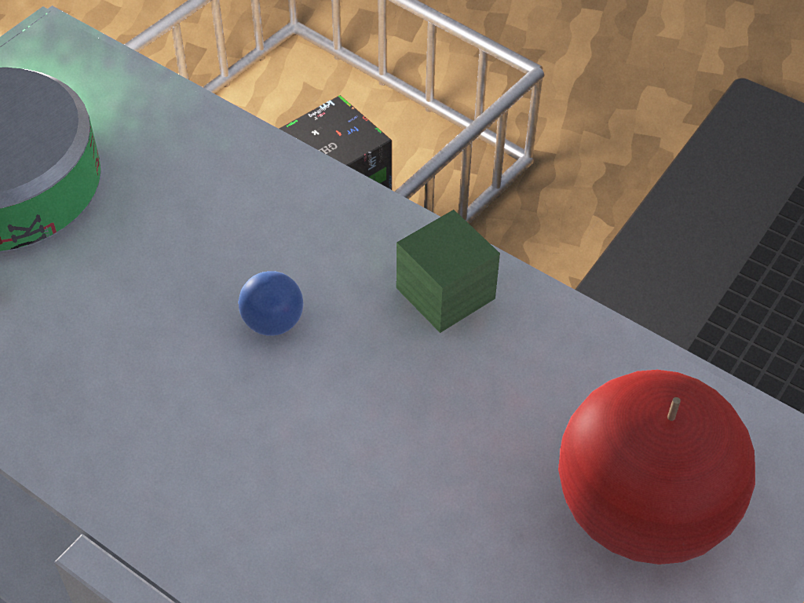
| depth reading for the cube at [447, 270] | 505 millimetres |
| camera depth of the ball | 503 millimetres |
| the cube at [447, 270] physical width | 43 millimetres |
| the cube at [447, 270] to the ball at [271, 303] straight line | 70 millimetres |
